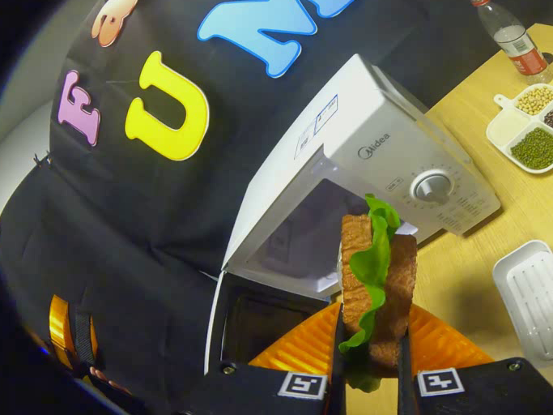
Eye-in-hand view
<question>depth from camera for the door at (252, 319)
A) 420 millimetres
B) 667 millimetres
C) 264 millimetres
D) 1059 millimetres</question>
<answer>A</answer>
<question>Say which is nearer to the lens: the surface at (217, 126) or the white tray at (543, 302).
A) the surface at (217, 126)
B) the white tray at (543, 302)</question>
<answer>B</answer>
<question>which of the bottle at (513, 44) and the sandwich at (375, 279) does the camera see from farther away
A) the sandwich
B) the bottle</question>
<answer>B</answer>
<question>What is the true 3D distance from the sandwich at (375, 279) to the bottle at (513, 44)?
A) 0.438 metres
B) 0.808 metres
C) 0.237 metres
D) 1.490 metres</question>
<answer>A</answer>
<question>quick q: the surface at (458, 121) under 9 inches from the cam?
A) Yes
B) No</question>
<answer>B</answer>
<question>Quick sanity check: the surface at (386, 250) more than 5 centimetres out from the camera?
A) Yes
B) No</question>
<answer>A</answer>
